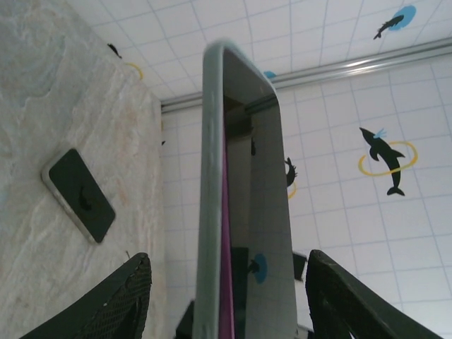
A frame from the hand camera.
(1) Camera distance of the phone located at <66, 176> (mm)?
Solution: 383 millimeters
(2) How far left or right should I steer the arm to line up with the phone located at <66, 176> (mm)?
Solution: Left 224 millimeters
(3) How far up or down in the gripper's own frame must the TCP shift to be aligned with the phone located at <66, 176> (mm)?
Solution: Down 110 millimeters
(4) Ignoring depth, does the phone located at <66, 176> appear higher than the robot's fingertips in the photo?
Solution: Yes
